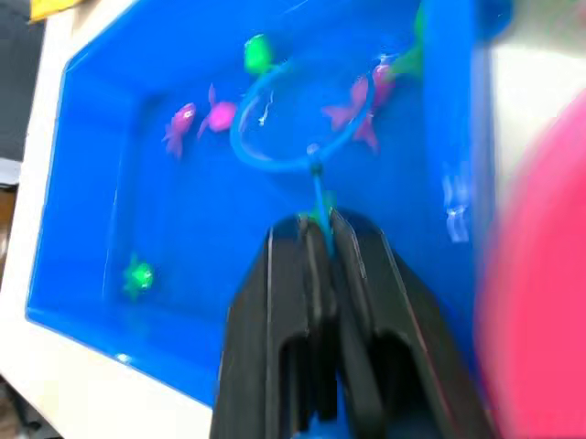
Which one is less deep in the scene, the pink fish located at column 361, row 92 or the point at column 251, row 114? I'd say the pink fish located at column 361, row 92.
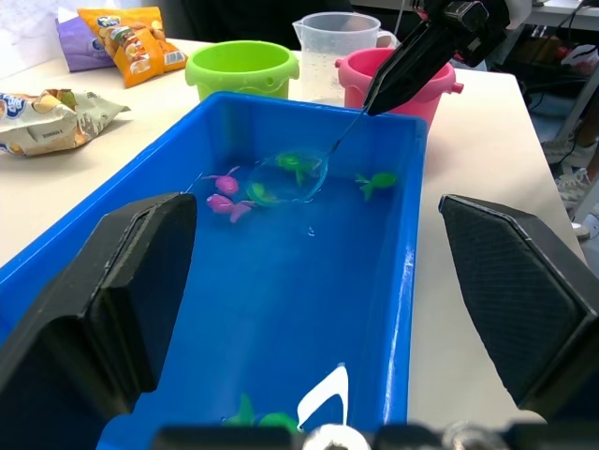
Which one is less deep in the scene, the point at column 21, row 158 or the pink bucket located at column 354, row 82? I'd say the pink bucket located at column 354, row 82.
